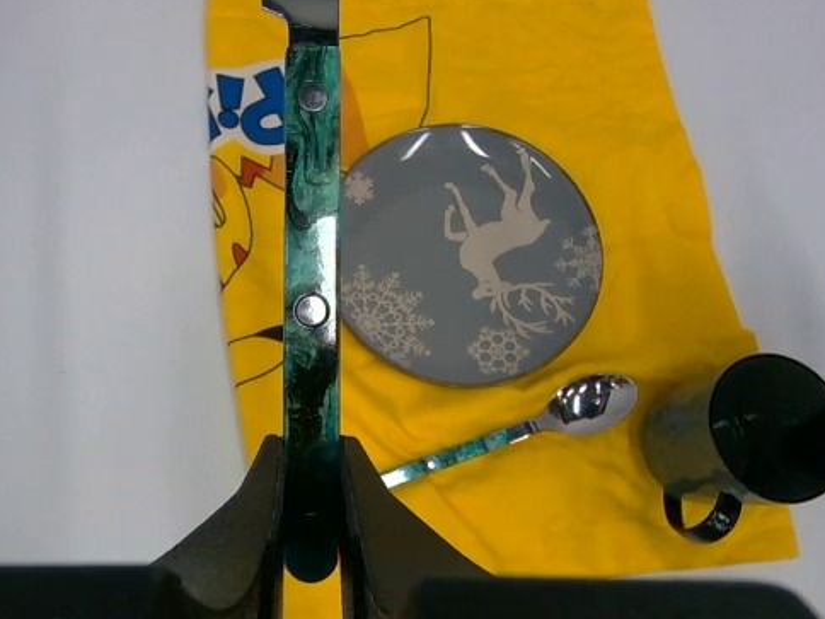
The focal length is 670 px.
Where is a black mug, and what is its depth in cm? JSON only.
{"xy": [721, 433], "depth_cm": 38.9}
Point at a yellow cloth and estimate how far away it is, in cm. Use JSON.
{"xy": [539, 53], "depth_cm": 56.1}
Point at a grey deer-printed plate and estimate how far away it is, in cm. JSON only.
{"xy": [471, 246], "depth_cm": 51.5}
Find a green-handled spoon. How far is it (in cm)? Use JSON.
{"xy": [588, 406], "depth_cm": 46.7}
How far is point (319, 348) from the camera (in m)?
0.140
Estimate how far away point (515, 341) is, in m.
0.490
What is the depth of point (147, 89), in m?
0.555
